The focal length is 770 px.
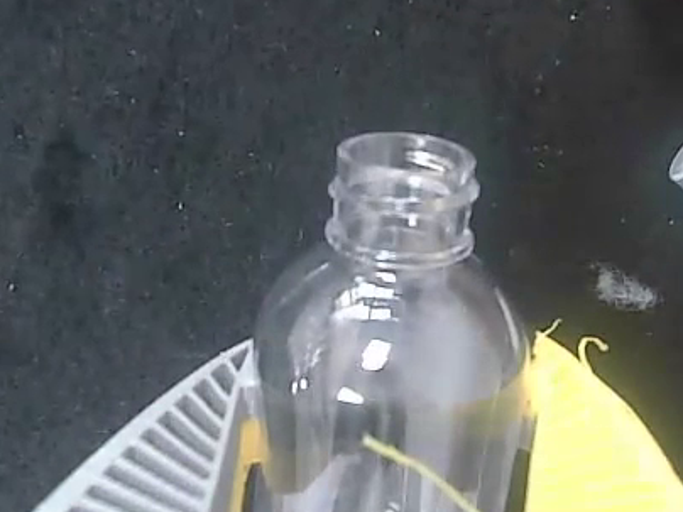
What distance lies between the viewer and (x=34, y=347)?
171 mm

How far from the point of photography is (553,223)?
0.162 m

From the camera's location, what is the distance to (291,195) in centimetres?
16.4

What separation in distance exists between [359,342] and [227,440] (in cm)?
2.3

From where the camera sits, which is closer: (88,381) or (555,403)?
(555,403)

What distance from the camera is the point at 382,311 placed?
0.111m

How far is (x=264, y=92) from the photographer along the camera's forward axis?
0.161 metres

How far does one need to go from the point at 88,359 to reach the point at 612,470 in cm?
11.6

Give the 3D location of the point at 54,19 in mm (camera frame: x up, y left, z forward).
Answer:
(48, 58, 160)

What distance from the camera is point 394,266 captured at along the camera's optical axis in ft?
0.368

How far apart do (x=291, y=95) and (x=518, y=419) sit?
8.3 centimetres

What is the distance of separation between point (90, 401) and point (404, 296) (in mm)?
92

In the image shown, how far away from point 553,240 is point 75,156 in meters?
0.103

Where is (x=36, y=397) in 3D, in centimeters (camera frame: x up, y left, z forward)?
(-3.1, 6.7, 17.3)

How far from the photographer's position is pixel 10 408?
0.569ft

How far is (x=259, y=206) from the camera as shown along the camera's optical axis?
16.4 cm

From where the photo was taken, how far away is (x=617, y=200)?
16.1 centimetres

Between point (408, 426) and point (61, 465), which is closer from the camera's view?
point (408, 426)

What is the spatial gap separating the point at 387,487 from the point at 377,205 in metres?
0.041

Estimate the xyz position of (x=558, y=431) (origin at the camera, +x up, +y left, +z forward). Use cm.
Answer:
(-2.5, -3.0, 10.7)

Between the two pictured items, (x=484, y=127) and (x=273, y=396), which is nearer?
(x=273, y=396)
